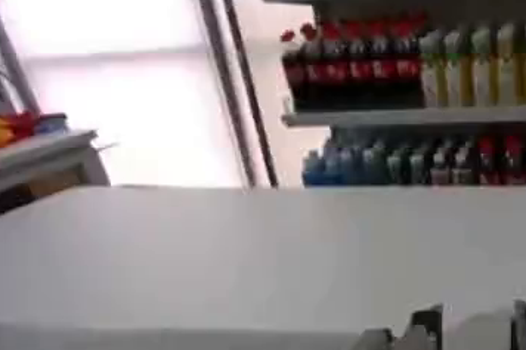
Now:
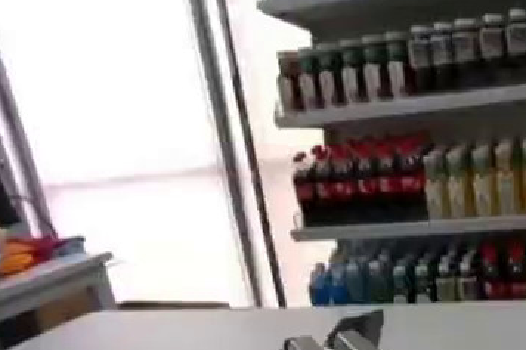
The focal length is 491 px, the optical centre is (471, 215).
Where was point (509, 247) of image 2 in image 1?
[506, 139]
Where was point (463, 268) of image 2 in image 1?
[458, 159]
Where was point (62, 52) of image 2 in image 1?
out of view
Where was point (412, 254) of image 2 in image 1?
[407, 144]
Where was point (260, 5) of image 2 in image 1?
out of view
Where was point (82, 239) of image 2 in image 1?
[63, 117]
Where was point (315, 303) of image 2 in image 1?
[308, 187]
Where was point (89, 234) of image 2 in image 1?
[71, 110]
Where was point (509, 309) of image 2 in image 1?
[502, 196]
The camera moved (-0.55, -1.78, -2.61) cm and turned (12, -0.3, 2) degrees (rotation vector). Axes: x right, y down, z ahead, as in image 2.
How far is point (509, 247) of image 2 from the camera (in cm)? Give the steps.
Match in image 1: (506, 139)
Lens distortion: small
Without the rotation = (506, 139) rotated by (-12, 0.3, -2) degrees = (507, 241)
Parallax in y = 241 - 247 = -6 px, too small to triangulate
Depth by eye: about 149.7 cm
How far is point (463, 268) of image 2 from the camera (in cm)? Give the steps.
Match in image 1: (458, 159)
Lens distortion: small
Without the rotation = (458, 159) rotated by (-12, 0.3, -2) degrees = (460, 263)
Parallax in y = 263 - 268 = -5 px, too small to triangulate
Depth by eye: about 144.7 cm
